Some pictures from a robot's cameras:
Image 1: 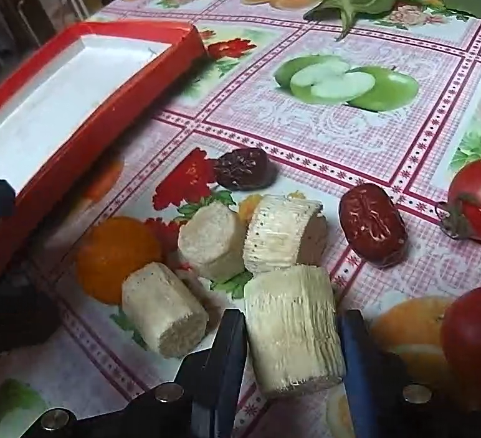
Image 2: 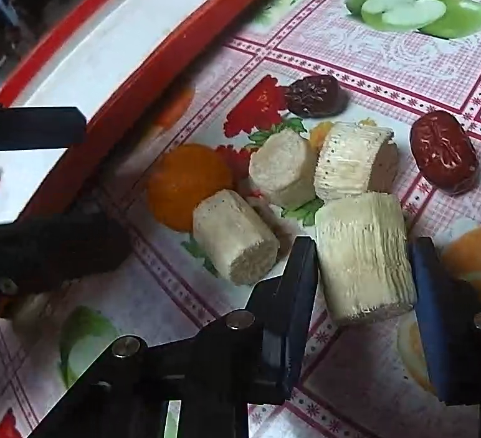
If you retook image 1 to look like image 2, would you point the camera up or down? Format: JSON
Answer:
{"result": "down"}
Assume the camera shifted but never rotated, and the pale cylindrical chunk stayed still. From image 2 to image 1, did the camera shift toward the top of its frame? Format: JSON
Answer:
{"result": "yes"}
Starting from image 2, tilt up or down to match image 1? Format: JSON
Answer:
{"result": "up"}
